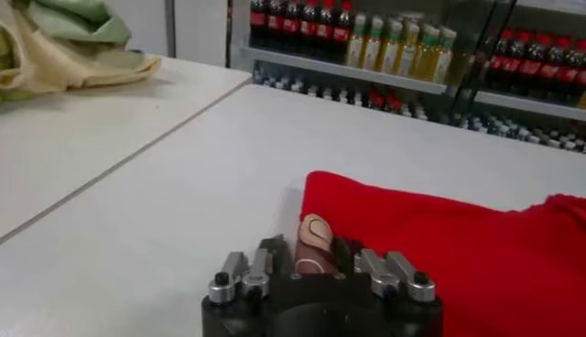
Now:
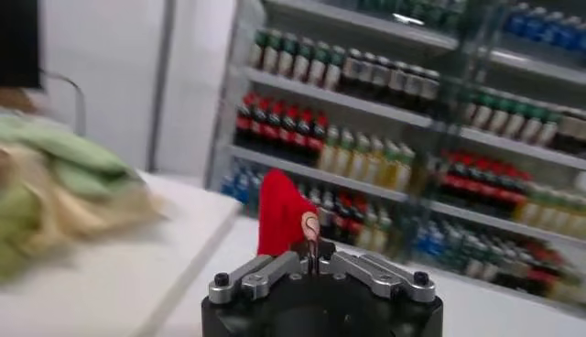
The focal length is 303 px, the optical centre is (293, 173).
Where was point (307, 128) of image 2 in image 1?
[329, 17]
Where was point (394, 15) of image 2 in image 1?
out of view
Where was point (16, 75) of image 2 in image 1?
out of view
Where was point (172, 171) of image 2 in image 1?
hidden
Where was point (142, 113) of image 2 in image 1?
[156, 32]
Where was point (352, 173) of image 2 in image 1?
[383, 66]
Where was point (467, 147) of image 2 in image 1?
[525, 22]
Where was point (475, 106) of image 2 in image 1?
out of view
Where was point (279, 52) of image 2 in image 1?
out of view
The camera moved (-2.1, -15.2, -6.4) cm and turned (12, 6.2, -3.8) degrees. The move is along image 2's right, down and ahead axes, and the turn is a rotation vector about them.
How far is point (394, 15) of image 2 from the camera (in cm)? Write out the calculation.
Same point in image 1: out of view, so can't triangulate
Estimated depth ≈ 132.4 cm
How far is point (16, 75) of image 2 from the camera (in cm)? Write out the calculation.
Same point in image 1: out of view, so can't triangulate
Estimated depth ≈ 85.6 cm
